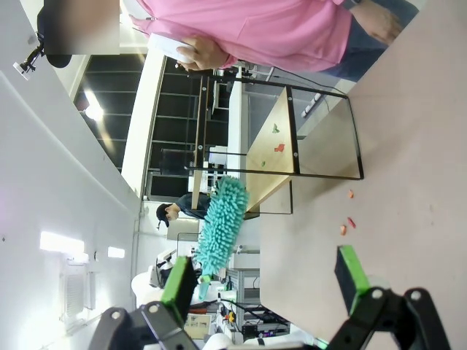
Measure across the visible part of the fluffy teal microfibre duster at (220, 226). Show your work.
Physical size ≈ 26.6 cm
Edge pixels: (207, 274), (235, 178)
Apparent size = √((235 - 207)² + (274 - 178)²) = 100 px
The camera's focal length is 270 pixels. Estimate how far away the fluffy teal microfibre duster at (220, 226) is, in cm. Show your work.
Depth = focal length × physical size / apparent size = 270 × 26.6 / 100 = 71.8 cm
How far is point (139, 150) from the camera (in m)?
4.989
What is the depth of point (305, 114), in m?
3.058
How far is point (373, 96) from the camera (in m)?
0.483
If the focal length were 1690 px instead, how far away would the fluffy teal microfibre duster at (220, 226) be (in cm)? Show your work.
Depth = focal length × physical size / apparent size = 1690 × 26.6 / 100 = 449.5 cm
